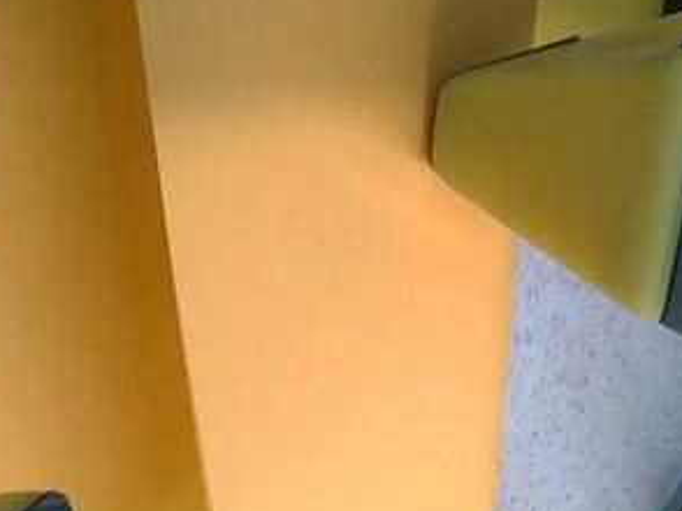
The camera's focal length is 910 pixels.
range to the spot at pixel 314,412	139 mm
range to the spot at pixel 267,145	117 mm
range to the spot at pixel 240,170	116 mm
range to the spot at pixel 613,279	114 mm
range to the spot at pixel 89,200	134 mm
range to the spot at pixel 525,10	144 mm
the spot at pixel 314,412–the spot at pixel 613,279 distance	51 mm
